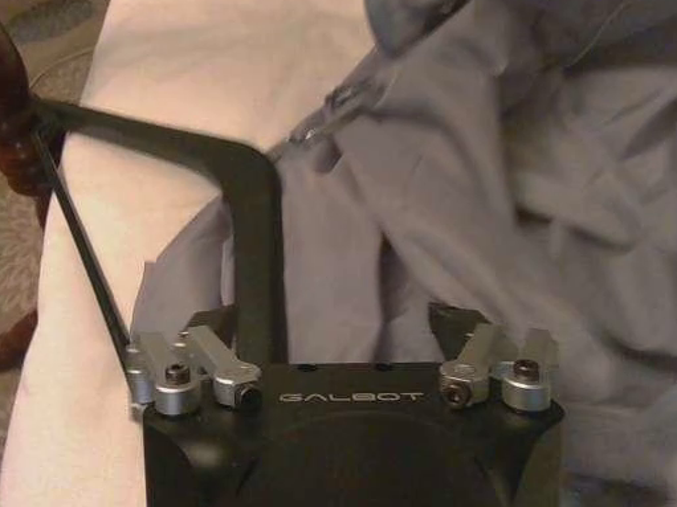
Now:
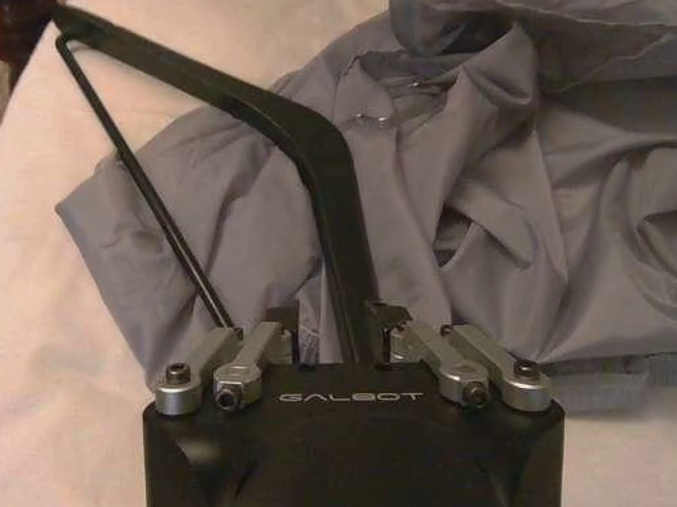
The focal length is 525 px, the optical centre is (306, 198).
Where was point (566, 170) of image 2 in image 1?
[629, 136]
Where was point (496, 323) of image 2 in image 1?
[623, 322]
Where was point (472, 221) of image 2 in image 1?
[551, 220]
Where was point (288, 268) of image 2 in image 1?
[378, 325]
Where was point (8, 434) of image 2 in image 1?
out of view
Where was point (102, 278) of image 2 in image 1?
hidden
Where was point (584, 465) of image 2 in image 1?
out of view
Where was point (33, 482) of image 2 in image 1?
out of view
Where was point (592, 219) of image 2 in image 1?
out of view
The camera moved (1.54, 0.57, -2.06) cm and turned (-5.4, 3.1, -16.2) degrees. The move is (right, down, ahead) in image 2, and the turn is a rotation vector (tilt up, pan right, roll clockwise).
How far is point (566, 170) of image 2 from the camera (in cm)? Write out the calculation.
Same point in image 1: (629, 136)
Lens distortion: small
Without the rotation = (629, 136) rotated by (5.4, -3.1, 16.2) degrees = (605, 176)
Shift in x = 605 - 566 = 39 px
Pixels from centre = 605 - 306 = 299 px
Depth = (focal length · move right - pixels from centre · move ahead) / shift = (525 · 1.54 - 299 · (-2.06)) / 39 = (808.5 - (-615.94)) / 39 = 1424.44 / 39 = 36.5 cm
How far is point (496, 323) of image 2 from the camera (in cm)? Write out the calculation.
Same point in image 1: (623, 322)
Lens distortion: small
Without the rotation = (623, 322) rotated by (5.4, -3.1, 16.2) degrees = (541, 343)
Shift in x = 541 - 496 = 45 px
Pixels from centre = 541 - 306 = 235 px
Depth = (focal length · move right - pixels from centre · move ahead) / shift = (525 · 1.54 - 235 · (-2.06)) / 45 = (808.5 - (-484.1)) / 45 = 1292.6 / 45 = 28.7 cm
